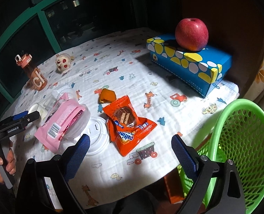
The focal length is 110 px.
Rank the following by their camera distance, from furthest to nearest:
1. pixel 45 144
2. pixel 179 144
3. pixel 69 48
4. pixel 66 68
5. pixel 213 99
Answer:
pixel 69 48
pixel 66 68
pixel 213 99
pixel 45 144
pixel 179 144

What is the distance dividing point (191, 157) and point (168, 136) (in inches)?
4.78

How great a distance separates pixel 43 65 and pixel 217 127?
2.823 ft

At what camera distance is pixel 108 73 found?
13.63 inches

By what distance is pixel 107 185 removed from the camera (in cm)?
15.2

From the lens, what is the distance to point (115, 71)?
1.139ft

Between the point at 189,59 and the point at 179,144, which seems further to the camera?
the point at 189,59

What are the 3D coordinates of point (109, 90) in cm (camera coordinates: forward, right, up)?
(27.4, -5.9, 4.3)

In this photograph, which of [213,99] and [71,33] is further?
[71,33]

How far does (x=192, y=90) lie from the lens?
0.787 feet

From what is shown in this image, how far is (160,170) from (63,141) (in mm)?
194

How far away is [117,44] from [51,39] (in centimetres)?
43.5

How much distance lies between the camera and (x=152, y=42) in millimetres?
264

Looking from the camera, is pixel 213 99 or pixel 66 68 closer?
pixel 213 99

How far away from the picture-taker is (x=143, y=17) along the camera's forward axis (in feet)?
1.893

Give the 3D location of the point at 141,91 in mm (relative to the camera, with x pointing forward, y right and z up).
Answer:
(272, 24, 38)

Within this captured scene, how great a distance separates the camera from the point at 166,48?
0.233 metres

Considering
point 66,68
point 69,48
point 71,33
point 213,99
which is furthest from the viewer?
point 69,48

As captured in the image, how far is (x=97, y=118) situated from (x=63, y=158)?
0.165 m

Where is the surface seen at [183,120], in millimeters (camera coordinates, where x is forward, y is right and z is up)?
(200, 105, -28)

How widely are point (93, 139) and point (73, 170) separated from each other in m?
0.134

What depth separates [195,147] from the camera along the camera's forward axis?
0.159 m

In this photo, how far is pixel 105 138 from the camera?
0.663ft
